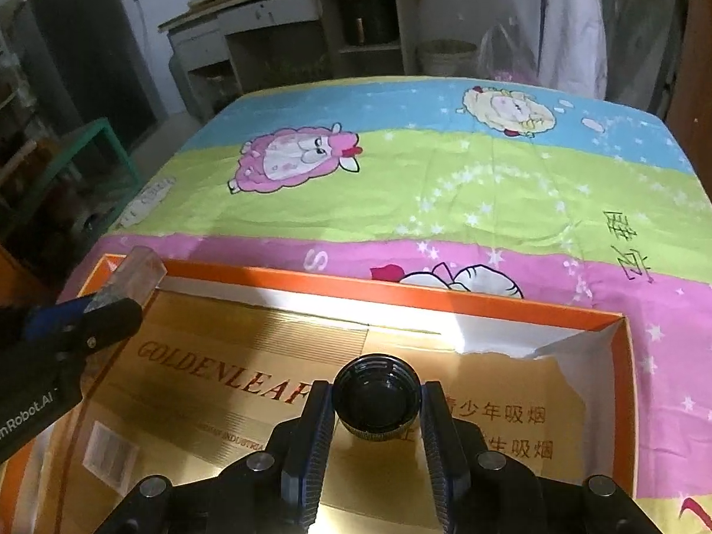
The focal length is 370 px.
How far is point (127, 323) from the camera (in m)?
0.152
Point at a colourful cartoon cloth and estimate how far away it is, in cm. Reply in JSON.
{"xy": [456, 184], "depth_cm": 23.4}
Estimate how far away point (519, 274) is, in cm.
18.5
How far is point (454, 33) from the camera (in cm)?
145.8
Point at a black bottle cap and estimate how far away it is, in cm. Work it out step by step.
Pixel: (374, 392)
Edges: (376, 354), (376, 440)
Span in the image = 440 - 354 = 86 px
True span: about 3.0 cm
Depth = focal length * true span / span in the image = 370 * 3.0 / 86 = 12.9 cm
